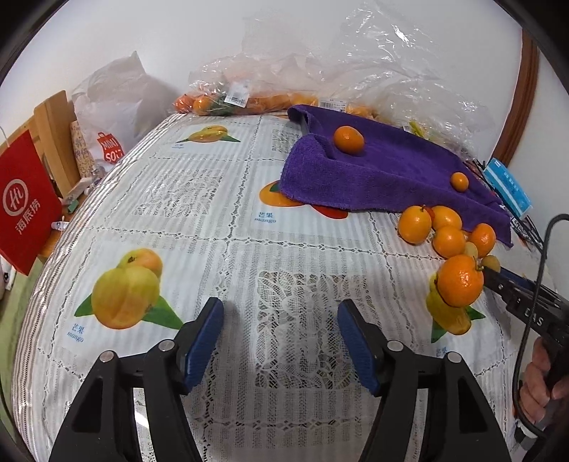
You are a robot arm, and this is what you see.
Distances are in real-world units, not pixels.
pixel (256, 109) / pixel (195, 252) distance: 307 millimeters
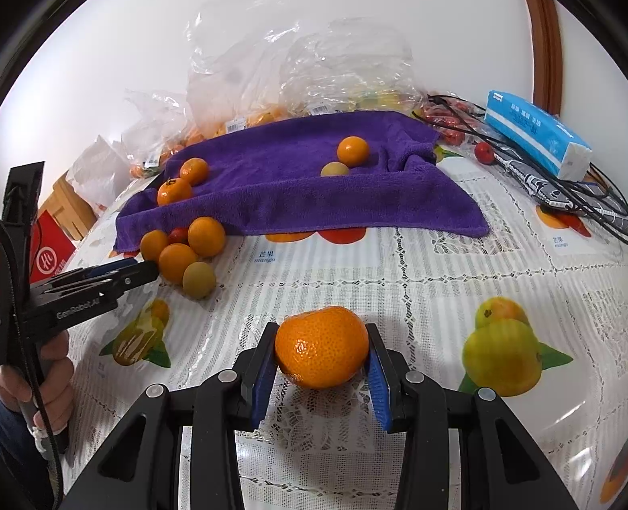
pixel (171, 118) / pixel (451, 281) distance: 449 millimeters
